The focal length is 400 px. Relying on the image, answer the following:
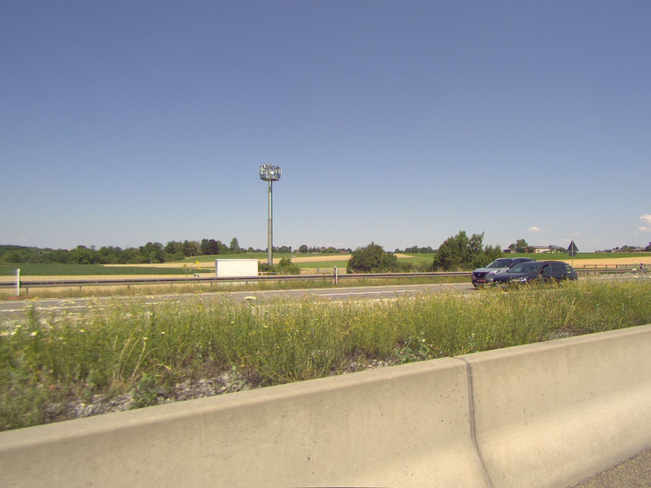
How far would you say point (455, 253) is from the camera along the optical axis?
59.3 metres

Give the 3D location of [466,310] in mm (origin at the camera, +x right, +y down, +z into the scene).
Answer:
(1400, 629, 3901)

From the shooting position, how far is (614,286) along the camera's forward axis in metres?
5.84

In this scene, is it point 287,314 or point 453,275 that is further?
point 453,275

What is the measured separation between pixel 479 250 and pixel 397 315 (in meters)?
57.0

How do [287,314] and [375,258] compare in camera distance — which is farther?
[375,258]

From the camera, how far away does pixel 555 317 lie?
15.5 feet

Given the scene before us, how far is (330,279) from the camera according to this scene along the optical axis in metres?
25.4

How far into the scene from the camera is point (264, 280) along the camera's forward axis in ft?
76.4

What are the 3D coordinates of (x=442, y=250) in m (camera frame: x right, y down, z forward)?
(17.70, 0.96, 60.14)

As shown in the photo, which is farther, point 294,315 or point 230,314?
point 230,314

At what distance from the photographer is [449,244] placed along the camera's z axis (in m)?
59.8

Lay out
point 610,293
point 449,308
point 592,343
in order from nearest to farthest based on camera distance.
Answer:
1. point 592,343
2. point 449,308
3. point 610,293

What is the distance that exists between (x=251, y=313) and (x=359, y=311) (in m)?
1.20

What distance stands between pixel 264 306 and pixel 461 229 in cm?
6192

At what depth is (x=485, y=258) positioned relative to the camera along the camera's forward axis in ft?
181

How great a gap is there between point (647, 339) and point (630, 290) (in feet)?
8.29

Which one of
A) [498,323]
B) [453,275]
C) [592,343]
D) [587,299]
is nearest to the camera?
[592,343]

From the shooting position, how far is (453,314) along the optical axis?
346cm

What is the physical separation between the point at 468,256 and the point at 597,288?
56.7m

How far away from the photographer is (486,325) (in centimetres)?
356

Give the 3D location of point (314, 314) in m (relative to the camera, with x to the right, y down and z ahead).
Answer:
(-0.11, 0.67, 3.96)

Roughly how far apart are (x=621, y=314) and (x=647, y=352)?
2.45 meters
